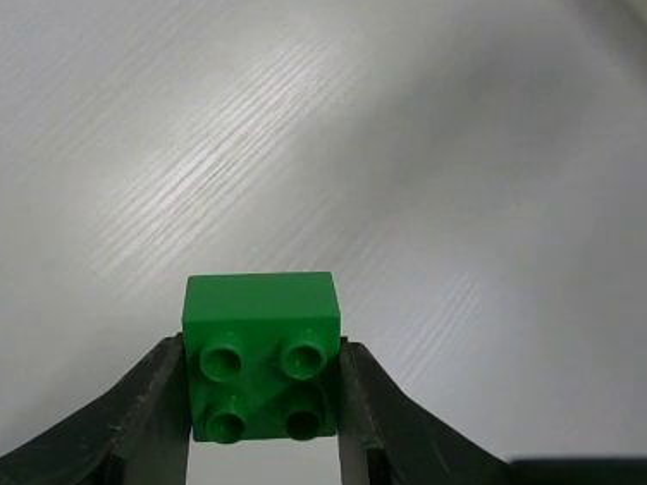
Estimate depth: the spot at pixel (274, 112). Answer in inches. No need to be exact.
Approx. 13 in.
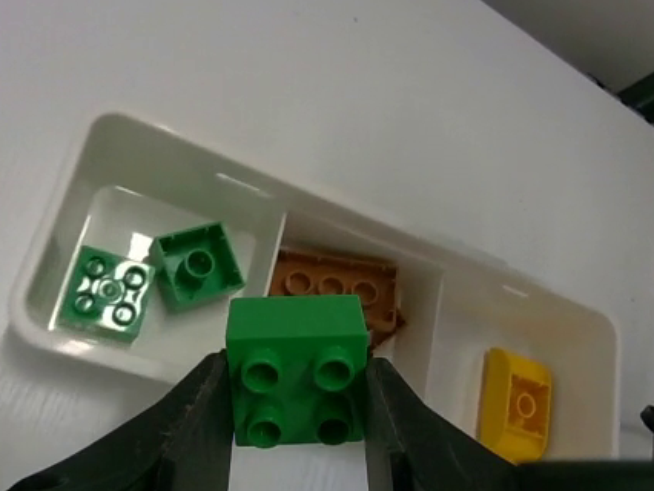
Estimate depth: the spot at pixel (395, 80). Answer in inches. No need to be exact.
Approx. 15 in.
